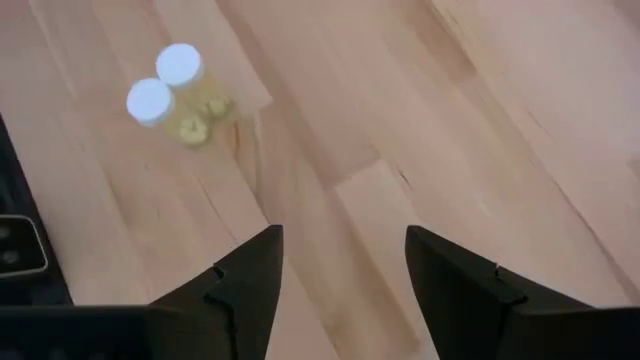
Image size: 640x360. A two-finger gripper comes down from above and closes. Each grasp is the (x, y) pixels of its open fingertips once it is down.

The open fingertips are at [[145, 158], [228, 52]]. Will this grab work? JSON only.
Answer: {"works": true}

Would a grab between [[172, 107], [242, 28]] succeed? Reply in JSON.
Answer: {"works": false, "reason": "finger_hits_object"}

